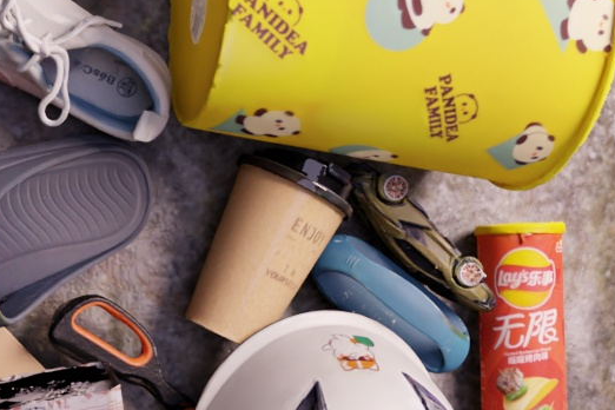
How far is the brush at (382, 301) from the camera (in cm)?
81.9
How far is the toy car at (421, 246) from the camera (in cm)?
82.7
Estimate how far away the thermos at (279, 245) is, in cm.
78.3
